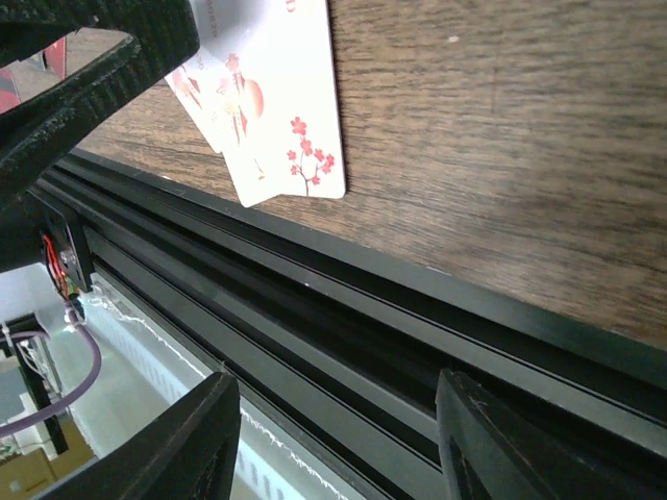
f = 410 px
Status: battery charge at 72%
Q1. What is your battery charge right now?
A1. My battery charge is at 72%.

Q2. The spot at (302, 101) is how far from the camera? No need to be exact.
A2. Somewhere near 11 centimeters.

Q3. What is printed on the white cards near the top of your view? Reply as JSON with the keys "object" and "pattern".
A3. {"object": "white cards", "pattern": "red and pink flowers on branches"}

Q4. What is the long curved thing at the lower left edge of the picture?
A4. A purple cable

Q5. between the spot at (541, 90) and the black frame rail at (417, 313) which is further from camera
A5. the black frame rail at (417, 313)

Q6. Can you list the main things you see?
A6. I see a wooden tabletop, white cards with red floral prints, black metal rails, black gripper fingers, a dark curved object, a translucent plastic bin and some cables.

Q7. Range to the spot at (546, 36)? No need to be exact.
A7. Roughly 7 centimeters from the viewpoint.

